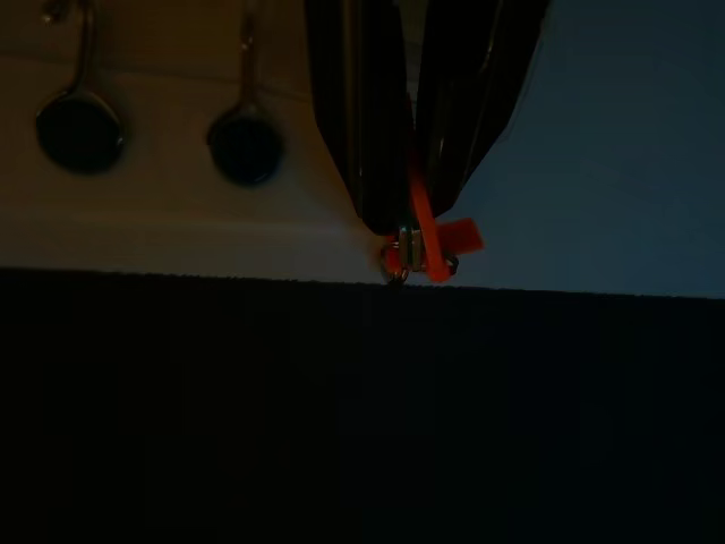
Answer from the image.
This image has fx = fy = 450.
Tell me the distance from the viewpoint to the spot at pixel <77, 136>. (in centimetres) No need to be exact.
~14 cm

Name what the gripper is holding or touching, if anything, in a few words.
An orange-red strap with metal hardware

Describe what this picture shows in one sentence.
In a dimly lit scene, a dark two-fingered gripper is at an orange-red strap with small metal parts, near the edge of a pale surface, with two dark round items with thin metallic stems to the left.

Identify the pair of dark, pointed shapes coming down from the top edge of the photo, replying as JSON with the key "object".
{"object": "gripper fingers"}

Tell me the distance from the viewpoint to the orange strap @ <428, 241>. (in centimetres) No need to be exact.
~9 cm

